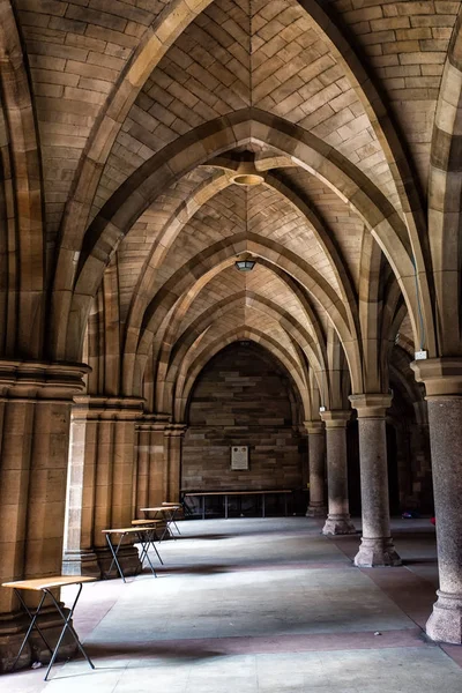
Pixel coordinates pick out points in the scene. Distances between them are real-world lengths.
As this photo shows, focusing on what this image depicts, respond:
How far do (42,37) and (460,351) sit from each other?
4812 millimetres

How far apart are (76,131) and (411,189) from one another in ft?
11.4

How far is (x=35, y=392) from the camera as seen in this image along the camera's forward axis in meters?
5.33

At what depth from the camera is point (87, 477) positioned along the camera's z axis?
8.66 meters

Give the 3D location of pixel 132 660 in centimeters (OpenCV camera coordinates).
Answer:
(-82, 260, 489)

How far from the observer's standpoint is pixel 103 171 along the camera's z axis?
591 cm

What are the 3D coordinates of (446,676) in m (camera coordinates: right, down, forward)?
(1.60, 2.45, 4.36)

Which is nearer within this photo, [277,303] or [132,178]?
[132,178]

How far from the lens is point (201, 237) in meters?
11.2

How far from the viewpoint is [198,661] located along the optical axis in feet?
15.8

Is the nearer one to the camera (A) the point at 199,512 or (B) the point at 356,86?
(B) the point at 356,86

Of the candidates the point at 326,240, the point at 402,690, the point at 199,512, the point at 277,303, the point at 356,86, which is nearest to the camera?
the point at 402,690

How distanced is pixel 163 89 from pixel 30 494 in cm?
446

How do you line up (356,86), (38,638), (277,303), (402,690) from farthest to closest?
(277,303), (356,86), (38,638), (402,690)

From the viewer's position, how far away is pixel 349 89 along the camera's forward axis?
6512 millimetres

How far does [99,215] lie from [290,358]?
510 inches

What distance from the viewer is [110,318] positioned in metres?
9.22

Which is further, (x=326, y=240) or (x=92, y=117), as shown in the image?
(x=326, y=240)

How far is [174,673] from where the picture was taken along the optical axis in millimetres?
4543

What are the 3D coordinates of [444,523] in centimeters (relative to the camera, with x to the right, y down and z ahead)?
(206, 171, 568)

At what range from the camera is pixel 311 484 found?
1748 cm

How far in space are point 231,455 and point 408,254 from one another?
14608 mm

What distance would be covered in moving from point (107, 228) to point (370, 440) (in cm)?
526
